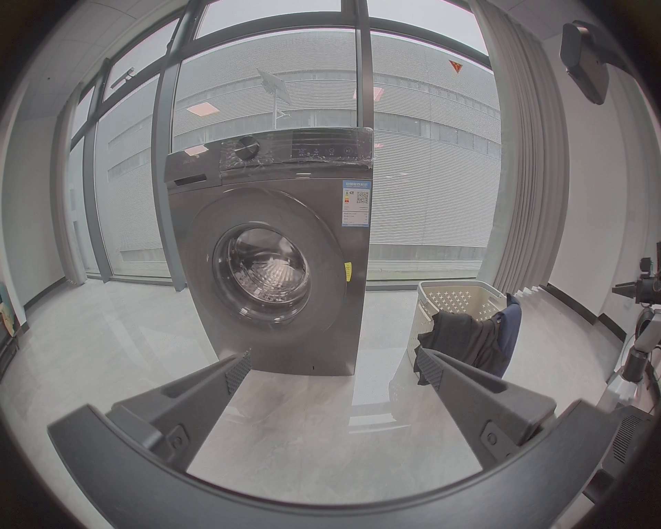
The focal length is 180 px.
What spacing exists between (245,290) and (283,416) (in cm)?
45.5

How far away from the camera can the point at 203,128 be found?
0.901 m

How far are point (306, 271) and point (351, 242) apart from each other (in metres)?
0.138

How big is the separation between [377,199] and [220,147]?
0.995m

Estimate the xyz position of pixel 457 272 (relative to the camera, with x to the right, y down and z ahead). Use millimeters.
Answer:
(1094, 68, 1347)

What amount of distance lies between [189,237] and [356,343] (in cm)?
59.8

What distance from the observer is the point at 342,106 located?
88.5 centimetres

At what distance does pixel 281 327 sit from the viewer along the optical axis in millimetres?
510

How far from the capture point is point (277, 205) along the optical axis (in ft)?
1.254

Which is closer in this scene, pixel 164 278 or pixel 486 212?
pixel 486 212

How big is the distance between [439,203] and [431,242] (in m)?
0.301

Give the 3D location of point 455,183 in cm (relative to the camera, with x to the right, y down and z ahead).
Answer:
(92.2, -59.3, 107.6)

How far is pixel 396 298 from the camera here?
1196 mm

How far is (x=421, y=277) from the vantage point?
4.443ft

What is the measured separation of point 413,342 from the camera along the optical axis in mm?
681

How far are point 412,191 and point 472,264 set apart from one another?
2.852 ft

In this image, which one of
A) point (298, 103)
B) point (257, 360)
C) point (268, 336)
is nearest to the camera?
point (268, 336)

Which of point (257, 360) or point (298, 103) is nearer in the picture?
point (257, 360)

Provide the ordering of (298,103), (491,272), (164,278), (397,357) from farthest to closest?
1. (164,278)
2. (491,272)
3. (298,103)
4. (397,357)

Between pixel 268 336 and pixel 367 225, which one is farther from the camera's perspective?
pixel 268 336

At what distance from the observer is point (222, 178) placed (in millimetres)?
375

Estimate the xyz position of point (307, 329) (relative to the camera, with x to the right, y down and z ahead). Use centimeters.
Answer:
(-6.5, 18.7, 49.7)

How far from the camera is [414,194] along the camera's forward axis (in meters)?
1.121
